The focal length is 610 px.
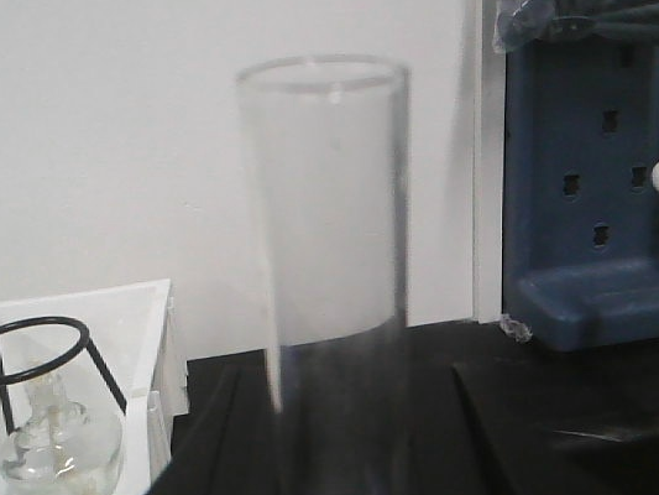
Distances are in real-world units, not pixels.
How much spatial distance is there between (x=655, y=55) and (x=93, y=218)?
51.7cm

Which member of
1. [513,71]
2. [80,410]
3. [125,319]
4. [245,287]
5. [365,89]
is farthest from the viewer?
[245,287]

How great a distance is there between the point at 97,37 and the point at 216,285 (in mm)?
235

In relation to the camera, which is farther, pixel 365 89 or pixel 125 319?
pixel 125 319

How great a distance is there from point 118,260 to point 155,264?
0.03m

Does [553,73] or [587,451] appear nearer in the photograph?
[587,451]

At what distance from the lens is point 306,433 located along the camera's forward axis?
0.294 ft

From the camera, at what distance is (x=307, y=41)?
1.712 feet

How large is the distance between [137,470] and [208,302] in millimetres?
273

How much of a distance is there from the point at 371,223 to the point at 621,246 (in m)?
0.58

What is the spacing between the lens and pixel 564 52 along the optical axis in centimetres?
52.4

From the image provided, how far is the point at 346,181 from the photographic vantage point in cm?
8.5

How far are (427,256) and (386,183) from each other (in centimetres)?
52.7

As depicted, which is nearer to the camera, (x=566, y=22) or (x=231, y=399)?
(x=231, y=399)

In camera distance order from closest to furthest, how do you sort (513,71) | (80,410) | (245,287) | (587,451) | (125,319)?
(80,410) < (587,451) < (125,319) < (513,71) < (245,287)

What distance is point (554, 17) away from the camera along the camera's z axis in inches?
17.49

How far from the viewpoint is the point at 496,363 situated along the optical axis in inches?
21.87

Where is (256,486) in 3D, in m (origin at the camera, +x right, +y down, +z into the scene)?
(-0.010, 0.032, 0.081)

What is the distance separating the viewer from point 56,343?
0.43 metres

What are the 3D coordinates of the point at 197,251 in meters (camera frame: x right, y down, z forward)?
(-0.123, 0.004, 0.568)

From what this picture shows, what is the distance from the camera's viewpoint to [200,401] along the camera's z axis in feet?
1.75

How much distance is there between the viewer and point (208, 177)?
54.7 cm

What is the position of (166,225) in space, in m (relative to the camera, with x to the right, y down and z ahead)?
(-0.148, -0.019, 0.556)
